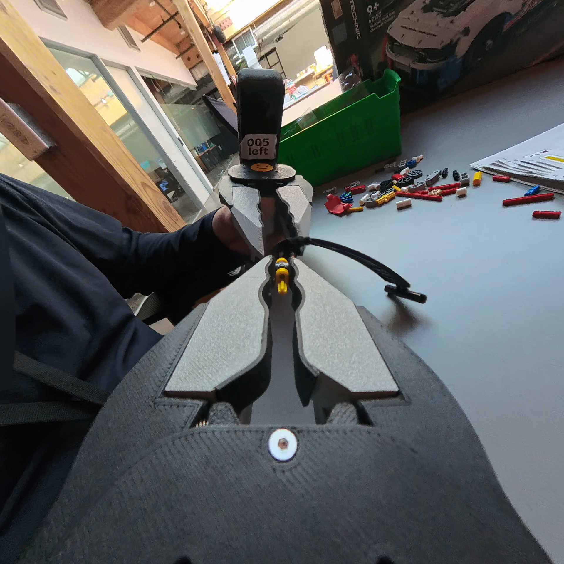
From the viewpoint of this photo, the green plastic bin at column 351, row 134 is 39.0 cm away.
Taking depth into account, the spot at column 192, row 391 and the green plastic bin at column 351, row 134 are 44.7 cm apart.
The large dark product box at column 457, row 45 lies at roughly 44.0 cm from the camera.
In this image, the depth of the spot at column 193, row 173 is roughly 481.0 cm.
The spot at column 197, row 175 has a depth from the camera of 496.7 cm.
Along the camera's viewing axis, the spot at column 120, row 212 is 77.1 cm out.
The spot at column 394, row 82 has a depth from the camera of 38.4 cm.
